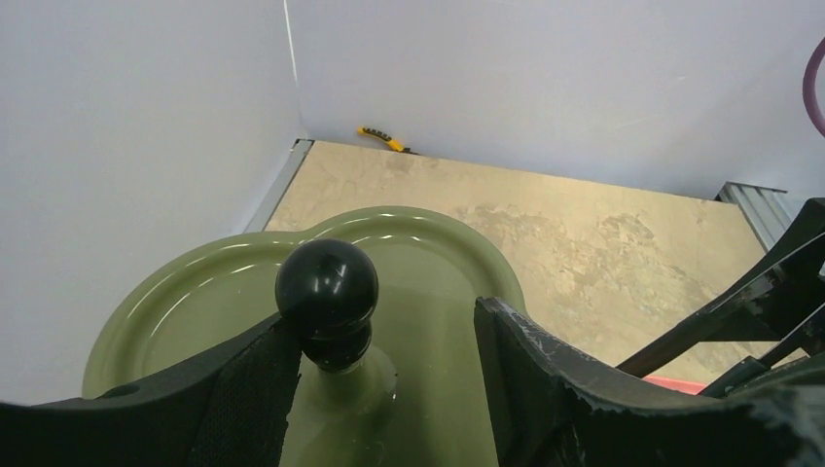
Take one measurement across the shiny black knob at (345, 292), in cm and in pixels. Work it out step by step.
Actual size ≈ 2.6 cm
Opposite edges: (292, 325), (376, 275)
Apparent size = √((376 − 292)² + (325 − 275)²) = 98 px
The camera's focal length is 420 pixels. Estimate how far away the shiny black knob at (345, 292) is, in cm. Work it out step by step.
Distance from the camera = focal length × actual size / apparent size = 420 × 2.6 / 98 = 11.1 cm
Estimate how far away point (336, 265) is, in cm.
11.3
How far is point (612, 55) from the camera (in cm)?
58.0
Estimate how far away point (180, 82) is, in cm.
41.1
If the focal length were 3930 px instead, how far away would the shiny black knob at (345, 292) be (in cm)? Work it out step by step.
Distance from the camera = focal length × actual size / apparent size = 3930 × 2.6 / 98 = 104.3 cm
